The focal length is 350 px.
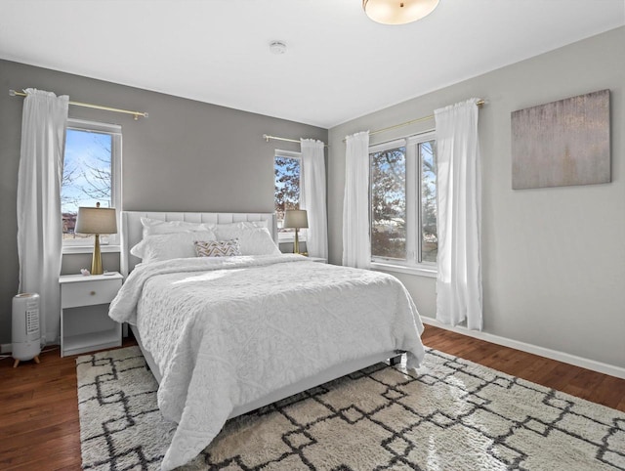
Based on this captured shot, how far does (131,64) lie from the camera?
3092mm

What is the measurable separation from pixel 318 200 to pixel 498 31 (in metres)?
2.87

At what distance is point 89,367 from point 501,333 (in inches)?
138

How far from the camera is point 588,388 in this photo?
235 cm

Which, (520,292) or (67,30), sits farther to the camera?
(520,292)

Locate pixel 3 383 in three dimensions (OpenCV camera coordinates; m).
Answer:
(-2.16, 1.03, 2.42)

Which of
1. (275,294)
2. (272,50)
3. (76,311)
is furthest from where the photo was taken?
(76,311)

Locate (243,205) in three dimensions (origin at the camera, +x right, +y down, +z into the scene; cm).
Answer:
(-86, -37, 434)

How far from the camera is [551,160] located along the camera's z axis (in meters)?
2.81

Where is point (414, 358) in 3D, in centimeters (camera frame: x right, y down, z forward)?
(76, 91, 257)

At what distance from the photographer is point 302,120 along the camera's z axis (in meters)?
4.80

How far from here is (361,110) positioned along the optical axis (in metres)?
4.43

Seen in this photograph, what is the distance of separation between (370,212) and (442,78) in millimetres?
1827

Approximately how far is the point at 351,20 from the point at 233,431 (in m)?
2.71

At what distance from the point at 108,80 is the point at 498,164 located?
12.5ft

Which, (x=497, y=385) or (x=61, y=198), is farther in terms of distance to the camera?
(x=61, y=198)

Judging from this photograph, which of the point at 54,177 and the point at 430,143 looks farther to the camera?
the point at 430,143

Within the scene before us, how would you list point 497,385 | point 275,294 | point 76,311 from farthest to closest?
point 76,311 → point 497,385 → point 275,294

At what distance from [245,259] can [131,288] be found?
0.94m

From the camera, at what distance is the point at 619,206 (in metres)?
2.51

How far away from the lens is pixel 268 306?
75.1 inches

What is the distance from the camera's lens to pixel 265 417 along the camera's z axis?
6.44 ft

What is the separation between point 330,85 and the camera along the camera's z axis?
11.8 ft
